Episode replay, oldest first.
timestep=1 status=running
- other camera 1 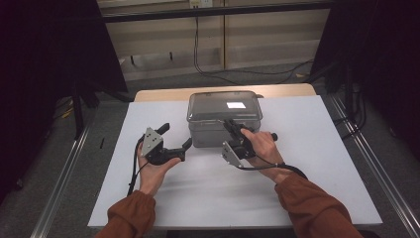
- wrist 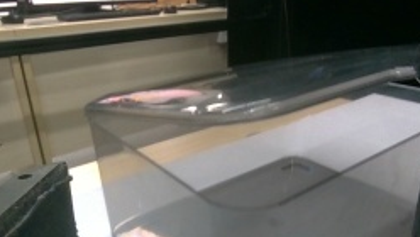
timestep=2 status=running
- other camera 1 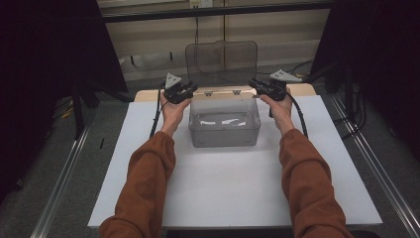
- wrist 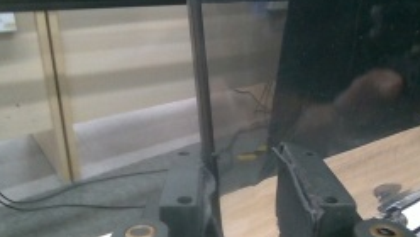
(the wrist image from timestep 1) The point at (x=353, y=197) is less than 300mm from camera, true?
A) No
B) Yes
B) Yes
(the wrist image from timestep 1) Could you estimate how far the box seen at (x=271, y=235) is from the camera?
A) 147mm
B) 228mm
A) 147mm
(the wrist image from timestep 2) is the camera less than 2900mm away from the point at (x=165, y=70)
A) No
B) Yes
B) Yes
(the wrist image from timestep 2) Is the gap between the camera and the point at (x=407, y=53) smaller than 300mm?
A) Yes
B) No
A) Yes
